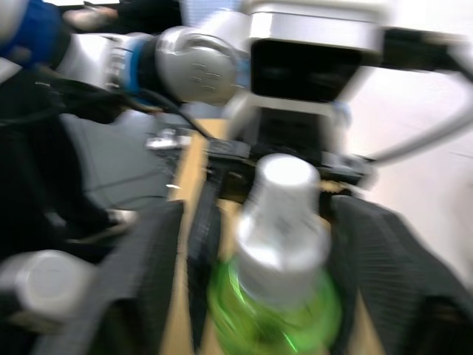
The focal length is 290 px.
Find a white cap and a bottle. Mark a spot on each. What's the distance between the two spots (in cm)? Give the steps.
White cap: at (283, 242), depth: about 8.7 cm
Bottle: at (275, 302), depth: about 9.4 cm
Offset across the image: about 2.1 cm
Depth offset = 9.4 - 8.7 = 0.7 cm
Total distance = sqrt(offset across the image^2 + depth offset^2) = sqrt(2.1^2 + 0.7^2) = 2.2 cm
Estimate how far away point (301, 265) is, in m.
0.087
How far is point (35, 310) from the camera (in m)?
0.340
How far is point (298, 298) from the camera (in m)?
0.094
